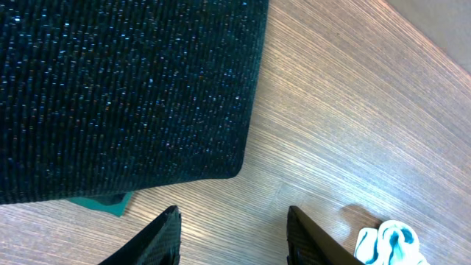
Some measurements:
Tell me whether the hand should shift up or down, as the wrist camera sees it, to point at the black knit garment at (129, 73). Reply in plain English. Go up to aim at the black knit garment at (129, 73).
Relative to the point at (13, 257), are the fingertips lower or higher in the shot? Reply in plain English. In the shot, the fingertips appear higher than the point at (13, 257).
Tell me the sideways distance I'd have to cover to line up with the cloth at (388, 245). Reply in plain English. Maybe 217 millimetres to the right.
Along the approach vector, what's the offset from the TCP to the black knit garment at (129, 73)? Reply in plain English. Around 38 millimetres forward.
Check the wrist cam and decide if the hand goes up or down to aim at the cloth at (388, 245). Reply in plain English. Down, in the image.
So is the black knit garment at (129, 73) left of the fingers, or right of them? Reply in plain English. Left, no doubt.
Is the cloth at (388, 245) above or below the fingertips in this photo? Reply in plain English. In the photo, the cloth at (388, 245) is below the fingertips.
